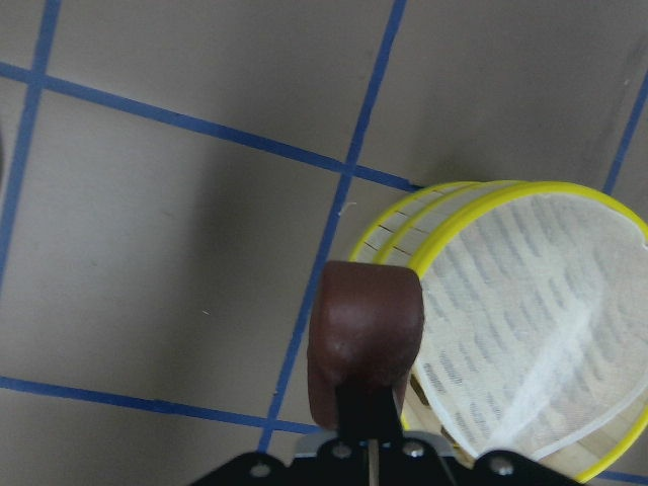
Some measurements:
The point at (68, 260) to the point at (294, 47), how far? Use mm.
Somewhere around 244 mm.

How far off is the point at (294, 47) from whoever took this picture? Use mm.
Close to 365 mm.

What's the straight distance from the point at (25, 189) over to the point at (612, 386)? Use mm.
Approximately 476 mm.

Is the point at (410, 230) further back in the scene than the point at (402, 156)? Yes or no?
No

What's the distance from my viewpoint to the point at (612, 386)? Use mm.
Approximately 366 mm.

